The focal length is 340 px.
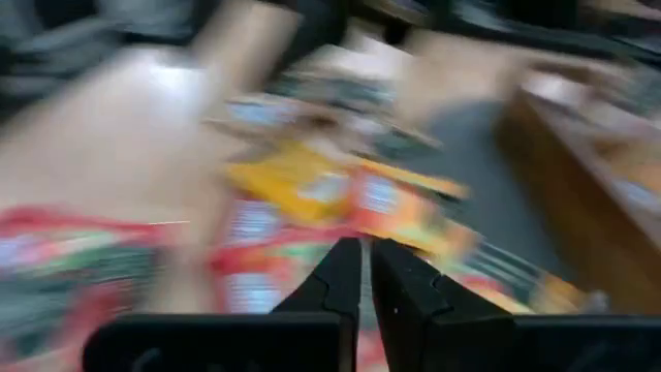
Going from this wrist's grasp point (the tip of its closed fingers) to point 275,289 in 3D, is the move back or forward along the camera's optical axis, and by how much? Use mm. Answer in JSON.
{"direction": "forward", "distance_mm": 33}

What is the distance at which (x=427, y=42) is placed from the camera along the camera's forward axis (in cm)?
48.1

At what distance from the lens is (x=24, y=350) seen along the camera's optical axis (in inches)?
4.44

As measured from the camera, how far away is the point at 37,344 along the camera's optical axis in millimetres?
113

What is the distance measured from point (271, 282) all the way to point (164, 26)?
346mm

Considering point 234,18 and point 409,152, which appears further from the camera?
point 234,18

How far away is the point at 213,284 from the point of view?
0.469ft

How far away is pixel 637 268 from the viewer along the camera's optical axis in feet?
0.47

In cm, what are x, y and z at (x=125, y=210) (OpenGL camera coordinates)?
(-10.9, -1.1, -17.5)

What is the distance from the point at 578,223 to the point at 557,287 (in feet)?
0.12

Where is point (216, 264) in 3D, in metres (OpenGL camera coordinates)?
(-0.051, -0.033, -0.149)

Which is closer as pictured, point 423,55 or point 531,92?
point 531,92

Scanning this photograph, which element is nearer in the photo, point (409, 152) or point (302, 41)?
point (302, 41)

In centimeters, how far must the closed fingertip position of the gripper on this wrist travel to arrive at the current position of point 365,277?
5.8

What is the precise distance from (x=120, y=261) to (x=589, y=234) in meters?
0.22

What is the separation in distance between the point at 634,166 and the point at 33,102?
0.41 meters

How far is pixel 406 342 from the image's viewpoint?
0.07 meters

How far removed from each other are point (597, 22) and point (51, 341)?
0.88 metres

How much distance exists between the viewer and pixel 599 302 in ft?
0.53

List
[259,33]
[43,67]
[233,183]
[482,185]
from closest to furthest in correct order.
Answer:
1. [233,183]
2. [482,185]
3. [43,67]
4. [259,33]

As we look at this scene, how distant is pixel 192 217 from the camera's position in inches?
7.01

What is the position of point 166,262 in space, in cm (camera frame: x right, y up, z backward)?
(-7.7, -3.5, -15.6)

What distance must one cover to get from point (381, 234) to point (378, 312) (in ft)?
0.28

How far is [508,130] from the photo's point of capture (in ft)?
0.86

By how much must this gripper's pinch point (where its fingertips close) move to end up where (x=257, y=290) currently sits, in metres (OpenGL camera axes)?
(-0.042, -0.024, -0.031)

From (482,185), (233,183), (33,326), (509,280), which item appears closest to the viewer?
(33,326)

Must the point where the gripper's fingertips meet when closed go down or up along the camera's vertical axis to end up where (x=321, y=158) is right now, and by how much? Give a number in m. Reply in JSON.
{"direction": "up", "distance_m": 0.039}
